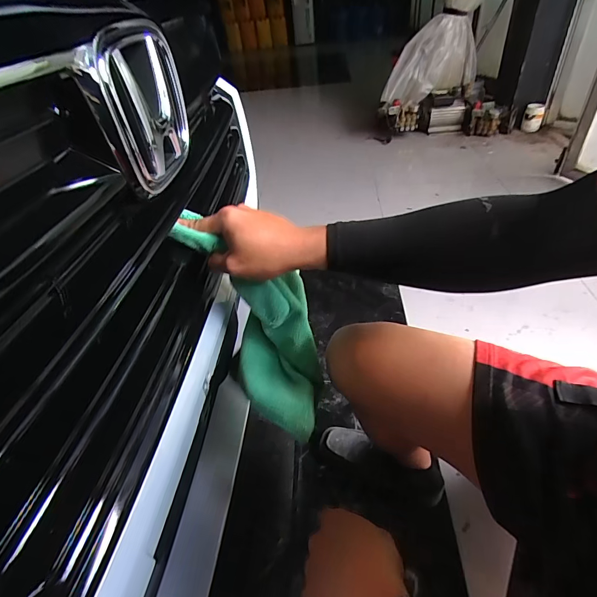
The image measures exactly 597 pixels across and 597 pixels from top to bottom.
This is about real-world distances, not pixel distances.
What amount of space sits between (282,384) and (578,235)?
353mm

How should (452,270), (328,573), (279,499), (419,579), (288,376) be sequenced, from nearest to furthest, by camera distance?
1. (328,573)
2. (452,270)
3. (288,376)
4. (419,579)
5. (279,499)

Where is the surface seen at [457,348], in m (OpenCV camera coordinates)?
(0.185, 0.058, 0.420)

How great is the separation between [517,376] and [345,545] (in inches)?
9.66

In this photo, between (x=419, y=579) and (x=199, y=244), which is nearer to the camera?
(x=199, y=244)

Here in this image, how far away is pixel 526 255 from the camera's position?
0.35 metres

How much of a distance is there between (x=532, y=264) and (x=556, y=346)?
0.92 metres

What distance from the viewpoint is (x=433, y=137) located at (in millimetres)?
2552

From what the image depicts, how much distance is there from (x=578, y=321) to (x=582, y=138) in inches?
46.91

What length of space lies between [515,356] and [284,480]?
23.97 inches

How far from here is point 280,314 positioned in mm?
439

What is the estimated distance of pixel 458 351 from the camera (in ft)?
1.36

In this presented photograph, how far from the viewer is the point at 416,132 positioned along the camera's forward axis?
2551mm

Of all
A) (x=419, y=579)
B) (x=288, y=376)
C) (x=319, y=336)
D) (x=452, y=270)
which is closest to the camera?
(x=452, y=270)

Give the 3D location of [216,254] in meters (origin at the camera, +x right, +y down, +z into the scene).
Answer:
(-0.089, -0.047, 0.393)

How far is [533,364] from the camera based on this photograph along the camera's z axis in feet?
1.30

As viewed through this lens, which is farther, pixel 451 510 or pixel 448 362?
pixel 451 510

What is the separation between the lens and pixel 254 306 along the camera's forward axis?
0.43 m

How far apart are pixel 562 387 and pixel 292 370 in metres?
0.31

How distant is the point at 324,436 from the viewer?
87.4 centimetres

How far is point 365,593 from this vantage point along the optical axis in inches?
9.61

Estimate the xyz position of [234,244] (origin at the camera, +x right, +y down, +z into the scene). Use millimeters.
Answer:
(-66, -56, 372)

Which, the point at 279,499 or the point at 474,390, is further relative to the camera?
the point at 279,499
